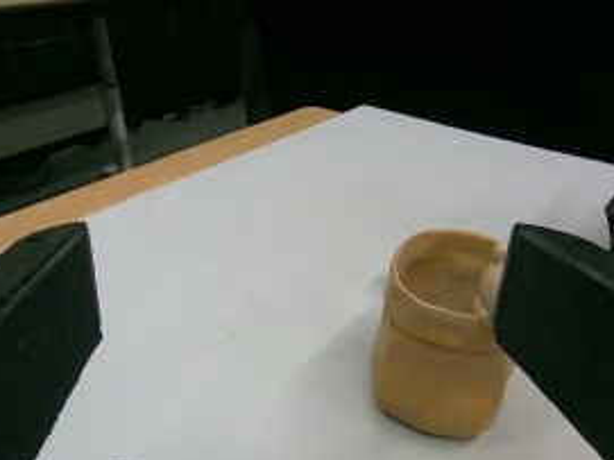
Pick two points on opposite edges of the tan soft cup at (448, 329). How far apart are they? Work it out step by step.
True size ≈ 10.9 cm
Edges: (428, 434), (468, 232)
Size in the image = √((468 − 428)² + (434 − 232)²) = 206 px
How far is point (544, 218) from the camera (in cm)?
43.0
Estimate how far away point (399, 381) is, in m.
0.244
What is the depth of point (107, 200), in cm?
50.8
